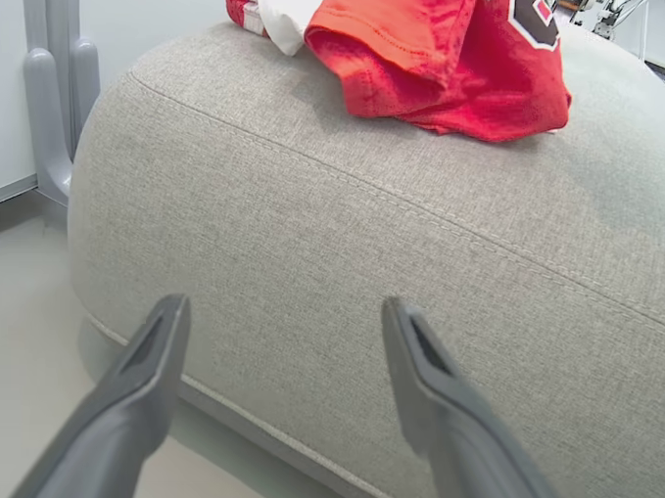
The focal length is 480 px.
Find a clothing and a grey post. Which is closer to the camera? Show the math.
Clothing: pixel (428, 36), depth ~ 27.3 cm
Grey post: pixel (55, 76), depth ~ 57.4 cm
Compare the depths: 27.3 < 57.4
Closer: clothing
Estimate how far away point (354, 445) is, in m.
0.34
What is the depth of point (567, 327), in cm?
25.6
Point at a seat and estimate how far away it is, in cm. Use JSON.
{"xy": [477, 291], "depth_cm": 26.5}
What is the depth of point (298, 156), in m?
0.29
